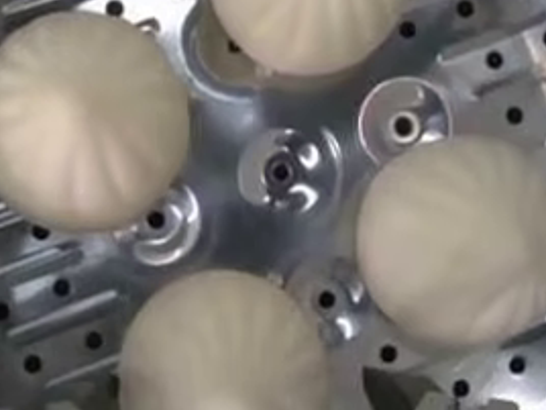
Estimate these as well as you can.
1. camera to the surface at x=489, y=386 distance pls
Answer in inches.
10.2 in
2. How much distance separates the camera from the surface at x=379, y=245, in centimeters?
23.0 cm
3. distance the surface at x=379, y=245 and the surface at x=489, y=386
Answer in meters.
0.079 m
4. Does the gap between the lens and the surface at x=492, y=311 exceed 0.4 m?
no
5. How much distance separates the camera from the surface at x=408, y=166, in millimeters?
234 mm
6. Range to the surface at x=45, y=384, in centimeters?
25.5 cm
